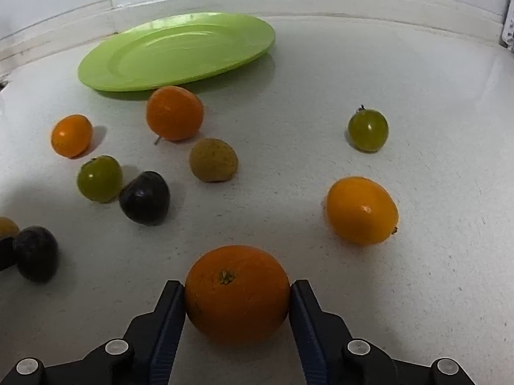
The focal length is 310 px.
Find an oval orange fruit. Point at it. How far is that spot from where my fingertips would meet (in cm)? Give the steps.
Where the fingertips would meet: pixel (239, 290), depth ≈ 12.9 cm
Oval orange fruit: pixel (236, 289), depth ≈ 10.0 cm
Forward = object depth - fingertip depth = 10.0 - 12.9 = -2.9 cm
Right of the fingertips ≈ -0.1 cm
Down from the fingertips ≈ -0.8 cm
Total distance = √(forward² + right² + down²) = √((-2.9)² + (-0.1)² + (-0.8)²) = 3.0 cm
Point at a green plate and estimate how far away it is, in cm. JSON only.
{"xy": [177, 49], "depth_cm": 32.1}
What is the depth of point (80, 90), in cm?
29.3
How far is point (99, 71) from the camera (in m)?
0.28
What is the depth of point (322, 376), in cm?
6.7
